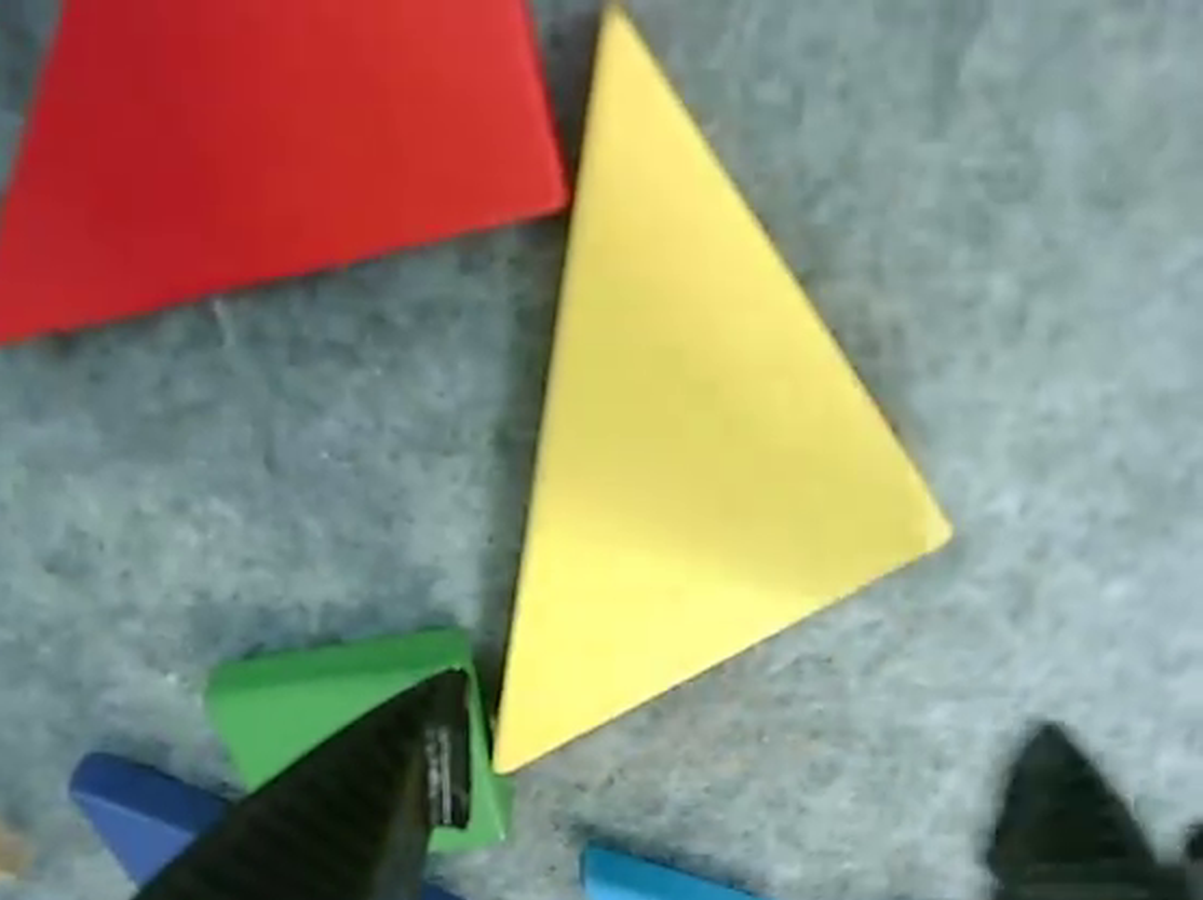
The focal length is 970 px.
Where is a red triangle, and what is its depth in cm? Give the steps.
Position in the image: (275, 152)
Opposite edges: (12, 176), (539, 71)
Size in pixels = √((539 − 12)² + (176 − 71)²) = 537 px
Physical size ≈ 5.4 cm
Distance = focal length × physical size ÷ size in pixels = 970 × 5.4 ÷ 537 = 9.8 cm
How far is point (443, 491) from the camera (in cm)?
12.5
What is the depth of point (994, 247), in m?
0.107
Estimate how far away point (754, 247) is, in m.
0.101
